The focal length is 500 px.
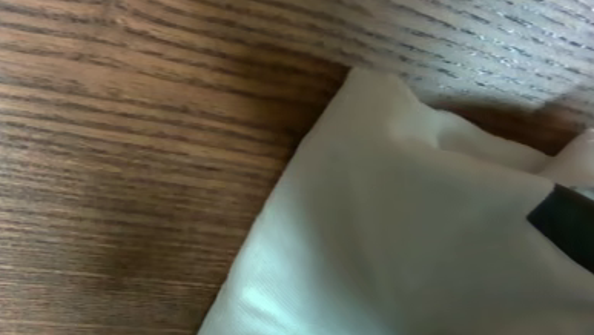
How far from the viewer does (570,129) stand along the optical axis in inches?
5.27

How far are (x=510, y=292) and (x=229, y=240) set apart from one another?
6.1cm

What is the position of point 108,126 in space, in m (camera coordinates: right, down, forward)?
(-0.036, -0.008, 0.093)

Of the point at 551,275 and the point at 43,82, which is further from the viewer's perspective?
the point at 551,275

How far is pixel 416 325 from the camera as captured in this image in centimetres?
11.4

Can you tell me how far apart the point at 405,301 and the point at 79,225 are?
0.07 metres

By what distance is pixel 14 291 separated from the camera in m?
0.10

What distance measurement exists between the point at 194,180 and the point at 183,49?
0.089 feet

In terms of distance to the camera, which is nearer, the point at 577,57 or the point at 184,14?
the point at 184,14

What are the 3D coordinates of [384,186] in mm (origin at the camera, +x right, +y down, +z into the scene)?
(17, 4, 106)

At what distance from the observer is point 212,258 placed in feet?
0.37

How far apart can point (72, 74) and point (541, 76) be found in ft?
0.33

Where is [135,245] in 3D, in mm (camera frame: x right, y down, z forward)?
(-36, 17, 105)

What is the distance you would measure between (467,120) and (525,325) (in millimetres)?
46

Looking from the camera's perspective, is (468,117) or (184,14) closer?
(184,14)

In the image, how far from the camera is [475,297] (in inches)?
4.38

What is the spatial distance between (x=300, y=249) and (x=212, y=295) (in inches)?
1.01

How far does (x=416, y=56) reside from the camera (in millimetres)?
110

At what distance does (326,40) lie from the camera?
0.10m

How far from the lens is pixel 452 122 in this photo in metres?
0.12

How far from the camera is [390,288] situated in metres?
0.11
